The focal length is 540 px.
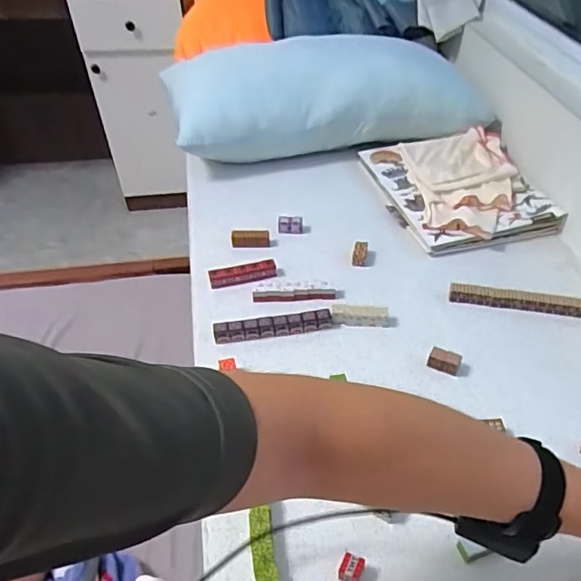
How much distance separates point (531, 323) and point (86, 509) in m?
0.695

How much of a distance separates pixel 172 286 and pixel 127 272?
124 mm

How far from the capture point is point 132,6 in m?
2.076

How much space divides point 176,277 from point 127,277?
0.119 metres

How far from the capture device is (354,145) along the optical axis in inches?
48.36

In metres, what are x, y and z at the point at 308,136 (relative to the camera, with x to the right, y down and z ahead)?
(0.045, -0.315, 1.194)

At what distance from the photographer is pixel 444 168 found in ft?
3.532

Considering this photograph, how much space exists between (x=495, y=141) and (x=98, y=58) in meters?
1.771

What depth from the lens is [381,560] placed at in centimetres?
50.8

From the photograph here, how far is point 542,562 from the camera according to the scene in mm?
494

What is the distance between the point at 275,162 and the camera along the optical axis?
121.7 centimetres

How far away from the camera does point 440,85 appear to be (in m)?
1.206

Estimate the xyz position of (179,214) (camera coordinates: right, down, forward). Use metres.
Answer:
(-0.505, -0.338, 2.704)

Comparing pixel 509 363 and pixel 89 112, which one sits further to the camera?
pixel 89 112

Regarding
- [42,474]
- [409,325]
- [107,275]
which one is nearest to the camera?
[42,474]

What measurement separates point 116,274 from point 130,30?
1.181 meters

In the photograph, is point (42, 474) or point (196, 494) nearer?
point (42, 474)

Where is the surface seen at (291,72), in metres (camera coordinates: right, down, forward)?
(0.011, -0.436, 1.183)

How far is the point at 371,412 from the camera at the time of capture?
1.159 ft

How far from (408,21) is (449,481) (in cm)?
131.0

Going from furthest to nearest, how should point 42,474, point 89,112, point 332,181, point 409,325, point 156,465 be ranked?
point 89,112, point 332,181, point 409,325, point 156,465, point 42,474

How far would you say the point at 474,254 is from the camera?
918 millimetres

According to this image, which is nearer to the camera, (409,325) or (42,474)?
(42,474)
